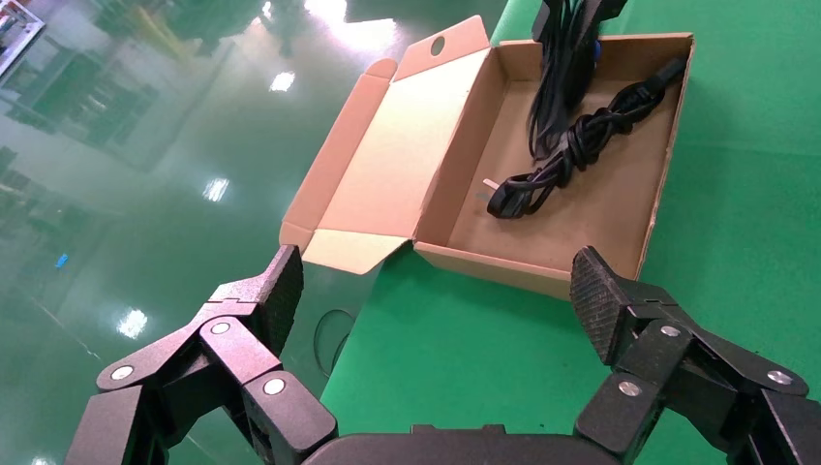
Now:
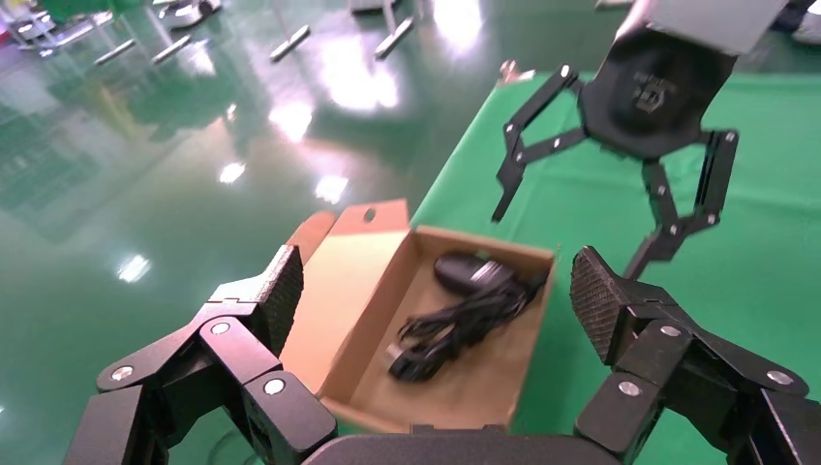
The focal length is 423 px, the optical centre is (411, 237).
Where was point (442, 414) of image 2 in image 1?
[559, 245]
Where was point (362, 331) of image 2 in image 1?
[450, 169]
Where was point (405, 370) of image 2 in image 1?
[506, 205]
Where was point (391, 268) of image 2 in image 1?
[473, 95]
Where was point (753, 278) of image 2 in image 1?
out of view
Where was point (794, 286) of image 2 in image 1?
out of view
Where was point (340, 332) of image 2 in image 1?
[424, 179]
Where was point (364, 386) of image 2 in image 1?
[461, 226]
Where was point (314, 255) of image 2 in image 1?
[380, 108]
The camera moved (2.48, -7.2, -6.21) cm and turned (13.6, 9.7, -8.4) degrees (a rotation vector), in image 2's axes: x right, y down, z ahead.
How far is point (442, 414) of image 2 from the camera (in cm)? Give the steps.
In image 1: (559, 245)
Lens distortion: small
Without the rotation = (559, 245) rotated by (-13.6, -9.7, 8.4) degrees = (476, 362)
Disparity in y = 362 − 414 = -52 px
Pixels from centre = 362 − 237 = 125 px
Depth = (focal length × move down − pixels from centre × move ahead) ÷ disparity = (423 × (-7.2) − 125 × (-6.21)) ÷ (-52) = (-3045.6 − (-776.25)) ÷ (-52) = -2269.35 ÷ (-52) = 43.6 cm
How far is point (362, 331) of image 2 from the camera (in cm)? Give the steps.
In image 1: (450, 169)
Lens distortion: small
Without the rotation = (450, 169) rotated by (-13.6, -9.7, 8.4) degrees = (380, 271)
Disparity in y = 271 − 331 = -60 px
Pixels from centre = 271 − 237 = 34 px
Depth = (focal length × move down − pixels from centre × move ahead) ÷ disparity = (423 × (-7.2) − 34 × (-6.21)) ÷ (-60) = (-3045.6 − (-211.14)) ÷ (-60) = -2834.46 ÷ (-60) = 47.2 cm
